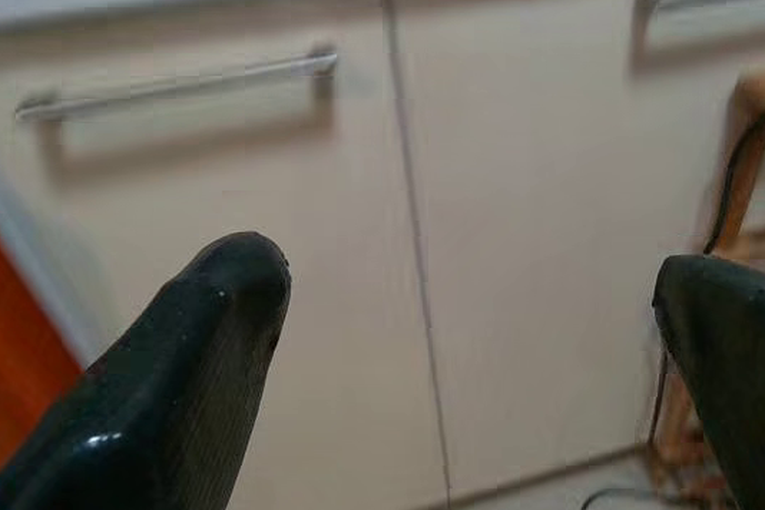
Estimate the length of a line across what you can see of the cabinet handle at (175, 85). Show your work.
True size ~ 19.2 cm
Edge pixels: (16, 110), (336, 60)
Size in the image = sqrt((336 - 16)**2 + (110 - 60)**2) = 324 px
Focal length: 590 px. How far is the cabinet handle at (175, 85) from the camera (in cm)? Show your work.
Distance = focal length * true size / size in the image = 590 * 19.2 / 324 = 35.0 cm
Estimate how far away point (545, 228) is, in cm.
50.6
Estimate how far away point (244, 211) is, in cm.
42.2
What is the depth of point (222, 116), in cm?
37.8
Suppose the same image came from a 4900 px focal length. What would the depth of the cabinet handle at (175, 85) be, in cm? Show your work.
Distance = focal length * true size / size in the image = 4900 * 19.2 / 324 = 290.4 cm
